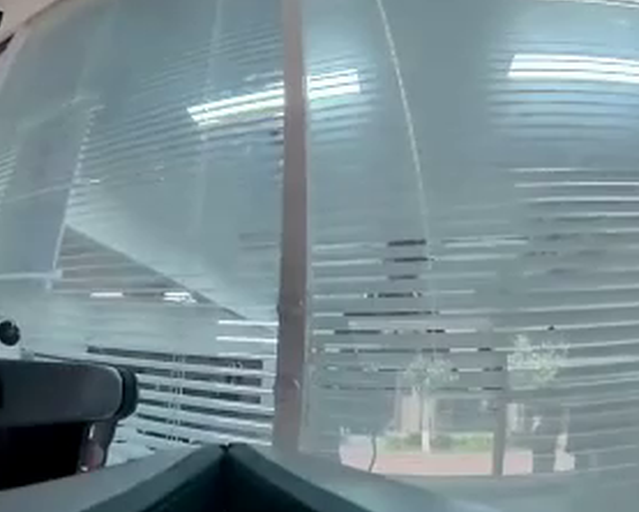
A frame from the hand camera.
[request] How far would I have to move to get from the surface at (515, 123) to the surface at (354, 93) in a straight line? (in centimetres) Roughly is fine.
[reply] 24 centimetres
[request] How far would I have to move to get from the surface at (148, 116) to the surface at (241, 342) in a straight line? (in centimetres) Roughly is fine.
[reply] 50 centimetres
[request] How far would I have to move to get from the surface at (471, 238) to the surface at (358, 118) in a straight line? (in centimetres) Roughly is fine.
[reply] 24 centimetres
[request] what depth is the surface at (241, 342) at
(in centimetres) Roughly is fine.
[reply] 44 centimetres
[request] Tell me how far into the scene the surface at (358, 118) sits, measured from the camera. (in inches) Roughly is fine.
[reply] 20 inches
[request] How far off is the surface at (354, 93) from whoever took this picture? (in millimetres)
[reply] 534 millimetres
